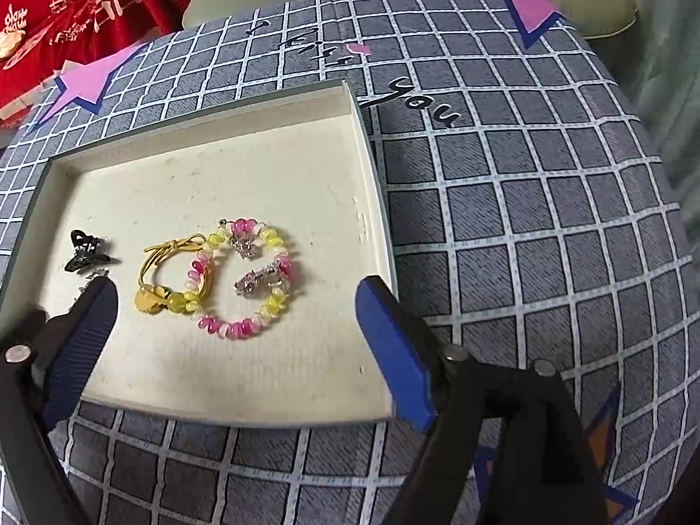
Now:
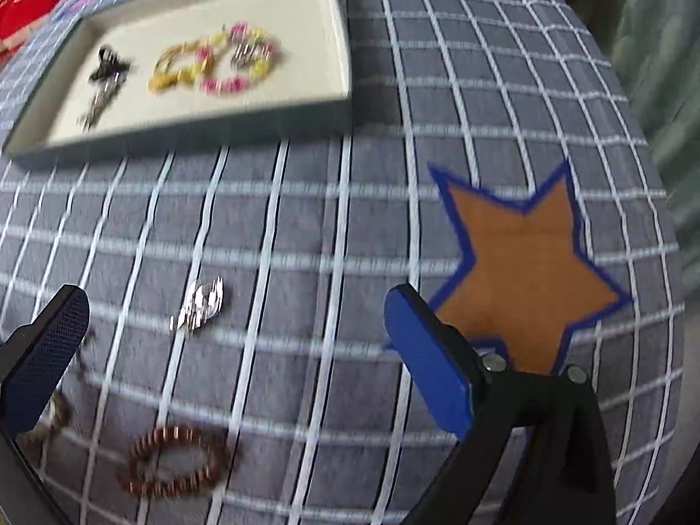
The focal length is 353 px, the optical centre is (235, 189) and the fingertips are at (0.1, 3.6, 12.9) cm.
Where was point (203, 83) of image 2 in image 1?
[203, 319]
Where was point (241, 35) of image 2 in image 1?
[246, 240]
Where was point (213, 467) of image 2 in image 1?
out of view
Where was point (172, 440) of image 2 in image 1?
out of view
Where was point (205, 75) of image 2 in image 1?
[204, 303]
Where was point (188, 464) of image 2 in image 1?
out of view
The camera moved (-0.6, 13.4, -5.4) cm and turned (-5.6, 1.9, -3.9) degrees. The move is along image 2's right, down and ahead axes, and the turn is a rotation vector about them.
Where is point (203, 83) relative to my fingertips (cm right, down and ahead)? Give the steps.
Same point in image 1: (203, 319)
Lens distortion: small
With the camera's turn undone = (203, 319) rotated by (5.6, -1.9, 3.9) degrees = (185, 279)
Parallax in y = 279 - 83 = 196 px
Pixels from centre = 279 - 189 = 90 px
Depth = (focal length * move down - pixels from centre * move ahead) / parallax = (353 * 13.4 - 90 * (-5.4)) / 196 = (4730.2 - (-486)) / 196 = 5216.2 / 196 = 26.6 cm
Right of the camera: about -2.4 cm
Down from the camera: about -8.3 cm
Offset = (right, down, depth) - fingertips = (-2.4, -8.3, 26.6) - (0.1, 3.6, 12.9) = (-2.5, -11.9, 13.7) cm
Is that point where the fingertips would close? no
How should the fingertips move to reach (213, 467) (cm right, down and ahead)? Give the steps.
Same point in image 1: out of view, so can't triangulate
Depth by eye: about 12.9 cm
Right of the camera: about -1.0 cm
Down from the camera: about 13.3 cm
Offset = (right, down, depth) - fingertips = (-1.0, 13.3, 12.9) - (0.1, 3.6, 12.9) = (-1.1, 9.7, 0.0) cm
Is that point where the fingertips would close? no
